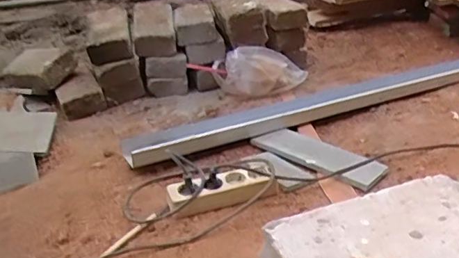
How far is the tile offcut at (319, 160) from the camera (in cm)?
110.6
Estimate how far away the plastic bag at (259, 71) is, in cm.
135.7
